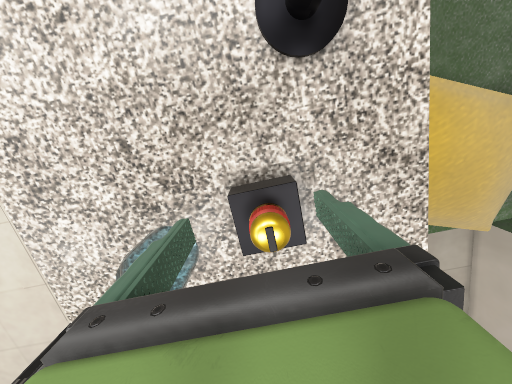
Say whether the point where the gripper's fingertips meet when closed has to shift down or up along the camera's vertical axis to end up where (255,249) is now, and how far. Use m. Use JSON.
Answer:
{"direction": "down", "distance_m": 0.065}

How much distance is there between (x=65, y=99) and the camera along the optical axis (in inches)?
11.95

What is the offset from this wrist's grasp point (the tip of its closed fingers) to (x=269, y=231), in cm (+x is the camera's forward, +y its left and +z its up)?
(6.4, -1.9, -2.5)

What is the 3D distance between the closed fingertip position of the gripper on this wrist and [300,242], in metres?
0.16

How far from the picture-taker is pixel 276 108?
0.31 m

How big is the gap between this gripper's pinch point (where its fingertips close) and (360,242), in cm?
10.0

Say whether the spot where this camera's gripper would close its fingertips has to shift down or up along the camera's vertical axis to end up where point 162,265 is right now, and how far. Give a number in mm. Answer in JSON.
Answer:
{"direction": "down", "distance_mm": 23}

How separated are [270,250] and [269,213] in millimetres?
45

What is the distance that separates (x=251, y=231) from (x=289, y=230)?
0.156 feet

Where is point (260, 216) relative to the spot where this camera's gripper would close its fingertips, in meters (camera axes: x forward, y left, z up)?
(0.077, -0.008, -0.009)

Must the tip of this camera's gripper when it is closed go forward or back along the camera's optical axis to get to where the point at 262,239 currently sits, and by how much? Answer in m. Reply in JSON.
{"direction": "forward", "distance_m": 0.070}

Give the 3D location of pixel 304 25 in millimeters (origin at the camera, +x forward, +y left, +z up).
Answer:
(269, -63, 215)

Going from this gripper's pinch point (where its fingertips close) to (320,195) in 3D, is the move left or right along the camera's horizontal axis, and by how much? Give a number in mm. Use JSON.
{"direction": "right", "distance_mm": 54}

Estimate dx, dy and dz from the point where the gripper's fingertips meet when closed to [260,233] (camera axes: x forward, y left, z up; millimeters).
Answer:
(68, -8, -28)

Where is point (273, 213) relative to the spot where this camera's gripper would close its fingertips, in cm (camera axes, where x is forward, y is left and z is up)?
(7.8, -2.5, -0.5)

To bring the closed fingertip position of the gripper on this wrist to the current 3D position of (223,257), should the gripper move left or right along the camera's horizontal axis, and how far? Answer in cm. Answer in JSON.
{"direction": "left", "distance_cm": 5.6}

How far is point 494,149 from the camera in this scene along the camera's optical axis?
54.5 centimetres

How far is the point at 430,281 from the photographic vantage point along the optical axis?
55 millimetres

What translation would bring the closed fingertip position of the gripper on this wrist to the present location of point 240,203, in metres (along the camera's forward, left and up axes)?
(0.112, 0.019, 0.006)

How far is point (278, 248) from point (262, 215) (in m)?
0.05
